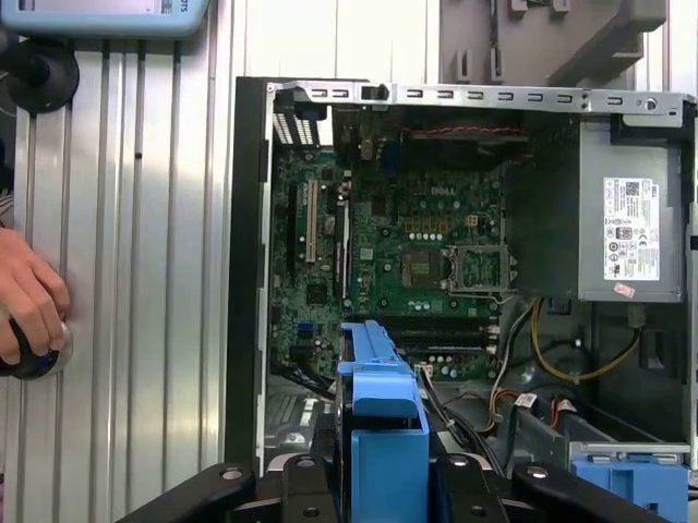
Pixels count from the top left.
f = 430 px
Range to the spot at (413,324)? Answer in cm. The spot at (413,324) sits about 45.7 cm away.
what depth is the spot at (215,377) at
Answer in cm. That's 47.7 cm.
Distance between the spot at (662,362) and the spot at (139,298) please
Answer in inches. About 19.6 in apart.
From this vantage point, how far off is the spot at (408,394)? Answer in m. It's roughly 0.119 m from the lens.
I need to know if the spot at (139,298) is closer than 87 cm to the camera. yes
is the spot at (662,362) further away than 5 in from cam yes
